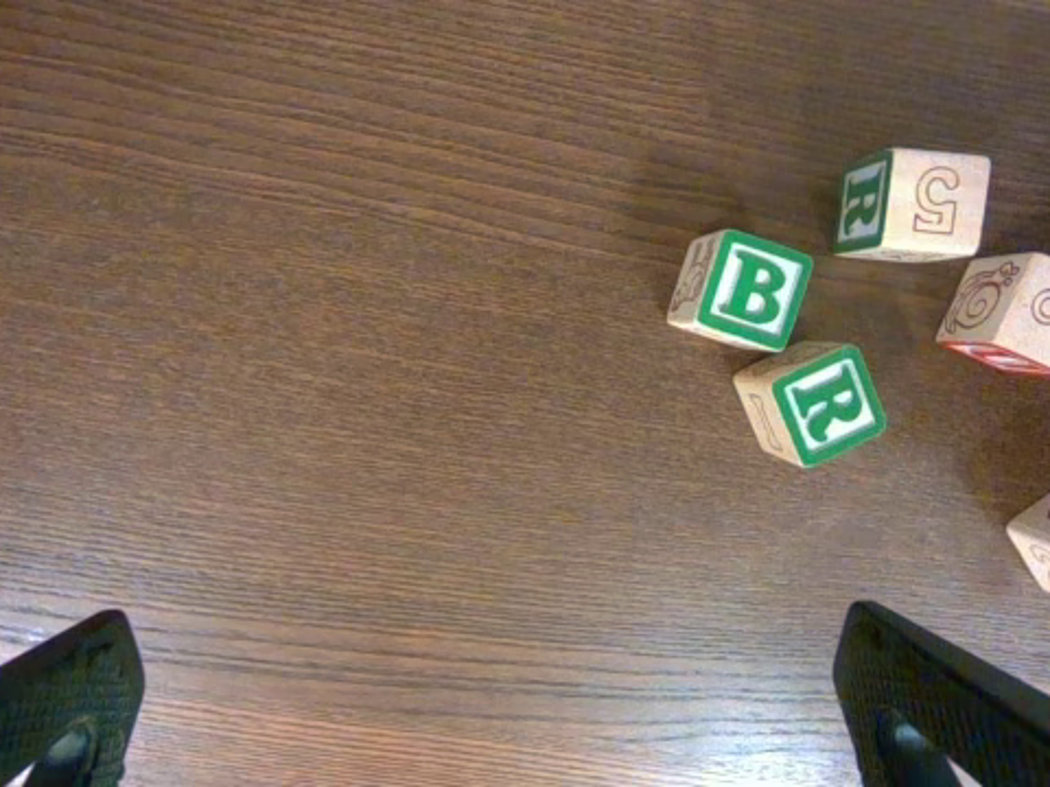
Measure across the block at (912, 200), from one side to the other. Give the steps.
Real size: about 3.2 cm
Opposite edges: (906, 260), (917, 151)
Size in pixels = sqrt((917 - 906)^2 + (260 - 151)^2) = 110 px
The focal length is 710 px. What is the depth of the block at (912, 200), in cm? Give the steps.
Depth = focal length * real size / size in pixels = 710 * 3.2 / 110 = 20.7 cm
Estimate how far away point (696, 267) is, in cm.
22.5
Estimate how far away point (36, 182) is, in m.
0.231
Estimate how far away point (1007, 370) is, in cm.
24.4
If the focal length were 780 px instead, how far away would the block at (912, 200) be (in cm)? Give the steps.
Depth = focal length * real size / size in pixels = 780 * 3.2 / 110 = 22.7 cm
